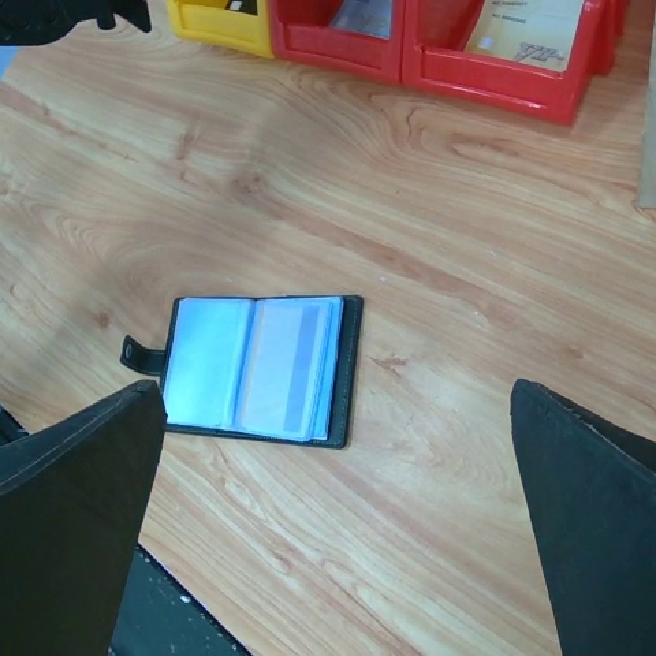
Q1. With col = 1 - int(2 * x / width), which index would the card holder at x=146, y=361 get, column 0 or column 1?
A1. column 1

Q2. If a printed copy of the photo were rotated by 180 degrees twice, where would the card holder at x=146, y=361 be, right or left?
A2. left

